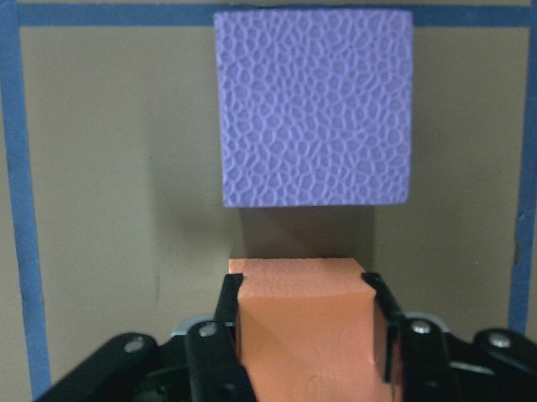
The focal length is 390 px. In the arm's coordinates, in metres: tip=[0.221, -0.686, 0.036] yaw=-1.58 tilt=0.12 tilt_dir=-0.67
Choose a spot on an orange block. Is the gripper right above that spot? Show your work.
Orange block: pixel (306, 309)
Where the gripper would land: (303, 294)
Gap right in the image: about -0.001 m
Gap up in the image: about 0.003 m
Image right, in the arm's axes = (cos(yaw), sin(yaw)) = (cos(-1.58), sin(-1.58)) = (-0.009, -1.000)
Image up, in the arm's axes = (-sin(yaw), cos(yaw)) = (1.000, -0.009)
Move = gap right * image right + gap up * image up = -0.001 * (-0.009, -1.000) + 0.003 * (1.000, -0.009) = (0.003, 0.001) m
Goal = tip + move = (0.221, -0.686) + (0.003, 0.001) = (0.224, -0.685) m
Length of the move = sqrt(0.003^2 + 0.001^2) = 0.003 m
Lined up (within 0.02 m)? 0.003 < 0.02, so yes
